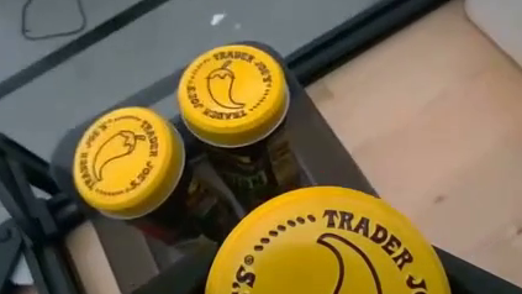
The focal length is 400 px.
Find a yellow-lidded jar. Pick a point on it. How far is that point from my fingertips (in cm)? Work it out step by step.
Where the fingertips would meet: at (313, 267), depth ~ 11.0 cm
Yellow-lidded jar: at (232, 93), depth ~ 17.4 cm
Forward = object depth - fingertip depth = 17.4 - 11.0 = 6.4 cm
Right of the fingertips ~ -2.9 cm
Down from the fingertips ~ -6.4 cm
Distance = sqrt(forward**2 + right**2 + down**2) = sqrt(6.4**2 + (-2.9)**2 + (-6.4)**2) = 9.5 cm
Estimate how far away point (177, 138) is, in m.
0.172
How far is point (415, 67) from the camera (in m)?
0.296
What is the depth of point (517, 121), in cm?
27.3
